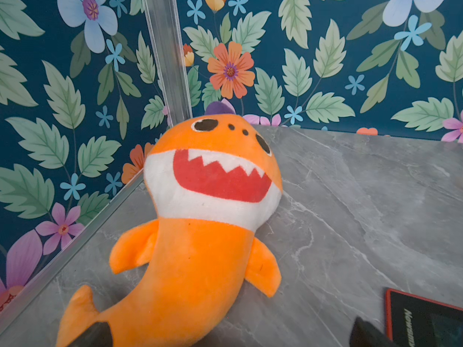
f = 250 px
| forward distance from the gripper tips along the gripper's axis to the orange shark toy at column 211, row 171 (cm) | 11 |
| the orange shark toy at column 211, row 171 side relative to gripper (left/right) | left |
